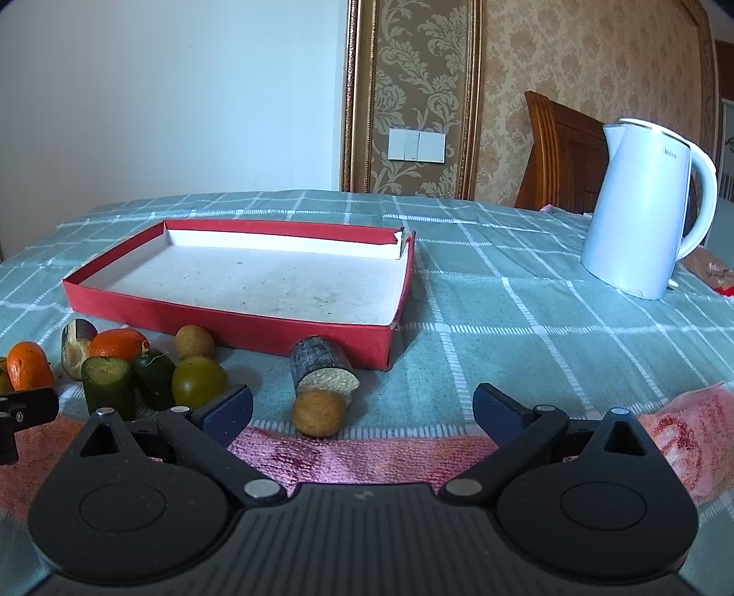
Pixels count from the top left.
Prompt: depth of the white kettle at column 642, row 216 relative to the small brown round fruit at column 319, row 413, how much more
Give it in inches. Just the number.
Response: 6.4

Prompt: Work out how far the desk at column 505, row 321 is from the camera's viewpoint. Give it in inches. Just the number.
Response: 11.0

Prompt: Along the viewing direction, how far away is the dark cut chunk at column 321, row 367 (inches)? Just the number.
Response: 6.7

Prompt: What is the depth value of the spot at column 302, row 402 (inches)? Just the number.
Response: 6.3

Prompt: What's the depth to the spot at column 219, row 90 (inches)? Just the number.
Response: 28.5

